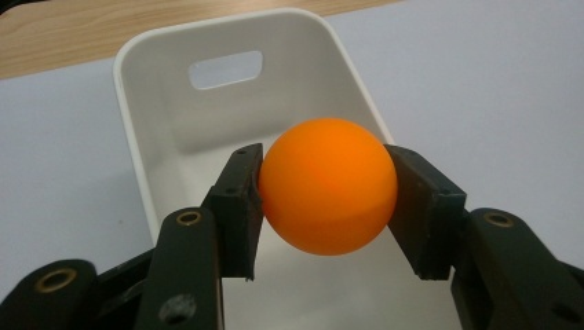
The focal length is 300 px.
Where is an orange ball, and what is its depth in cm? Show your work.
Location: (327, 172)
Opposite edges: (328, 118), (328, 255)
Apparent size = 255 - 118 = 137 px
Physical size: about 4.1 cm
Distance = focal length * physical size / apparent size = 300 * 4.1 / 137 = 9.0 cm
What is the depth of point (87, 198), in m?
0.197
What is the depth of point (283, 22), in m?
0.147
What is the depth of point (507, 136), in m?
0.251
